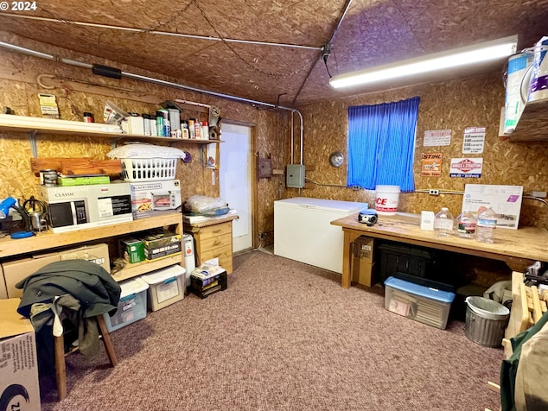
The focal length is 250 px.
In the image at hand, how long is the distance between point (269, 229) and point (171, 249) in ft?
6.62

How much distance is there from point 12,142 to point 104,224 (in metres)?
0.91

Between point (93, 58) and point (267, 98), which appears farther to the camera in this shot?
point (267, 98)

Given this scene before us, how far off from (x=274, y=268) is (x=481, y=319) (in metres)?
2.10

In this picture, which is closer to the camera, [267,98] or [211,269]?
[211,269]

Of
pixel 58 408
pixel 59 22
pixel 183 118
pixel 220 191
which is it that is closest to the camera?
pixel 58 408

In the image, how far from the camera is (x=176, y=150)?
248cm

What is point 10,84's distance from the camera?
6.22 feet

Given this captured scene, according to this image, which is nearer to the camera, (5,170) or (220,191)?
(5,170)

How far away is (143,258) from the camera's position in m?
2.36

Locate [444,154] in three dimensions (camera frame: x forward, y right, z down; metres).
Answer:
(2.88, 1.93, -0.57)

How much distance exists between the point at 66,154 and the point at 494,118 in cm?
404

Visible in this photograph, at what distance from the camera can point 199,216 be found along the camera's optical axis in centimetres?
280

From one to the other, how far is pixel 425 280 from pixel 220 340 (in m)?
1.94

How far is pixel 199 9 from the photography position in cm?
158

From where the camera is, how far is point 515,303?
55.3 inches

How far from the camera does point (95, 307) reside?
5.05ft

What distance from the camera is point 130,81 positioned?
8.16ft

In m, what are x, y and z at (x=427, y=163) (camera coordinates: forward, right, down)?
(3.00, 1.80, -0.49)

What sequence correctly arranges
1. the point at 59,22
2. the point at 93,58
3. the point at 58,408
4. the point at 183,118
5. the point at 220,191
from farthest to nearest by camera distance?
the point at 220,191, the point at 183,118, the point at 93,58, the point at 59,22, the point at 58,408

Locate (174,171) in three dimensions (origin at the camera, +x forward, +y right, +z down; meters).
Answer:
(2.51, -0.98, -0.34)

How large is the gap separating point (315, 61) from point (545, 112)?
5.41ft

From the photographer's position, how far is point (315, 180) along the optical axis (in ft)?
13.2
